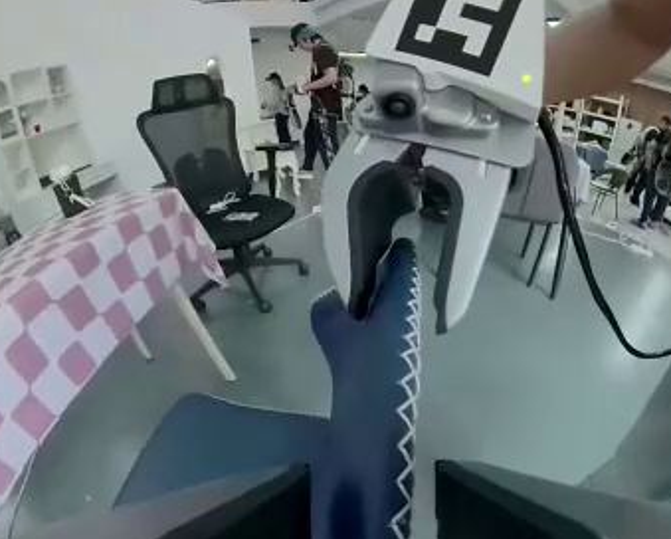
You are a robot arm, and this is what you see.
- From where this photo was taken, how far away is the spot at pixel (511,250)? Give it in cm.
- Maybe 181.5 centimeters.
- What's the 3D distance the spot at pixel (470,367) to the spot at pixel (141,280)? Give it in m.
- My estimate is 1.148 meters.
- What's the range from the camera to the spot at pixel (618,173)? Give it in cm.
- 328.3 centimeters or so.
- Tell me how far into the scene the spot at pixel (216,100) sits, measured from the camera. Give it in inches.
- Looks like 60.6 inches.
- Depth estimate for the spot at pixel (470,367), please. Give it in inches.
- I'd estimate 42.0 inches.
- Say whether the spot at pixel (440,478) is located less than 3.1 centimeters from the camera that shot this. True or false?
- false
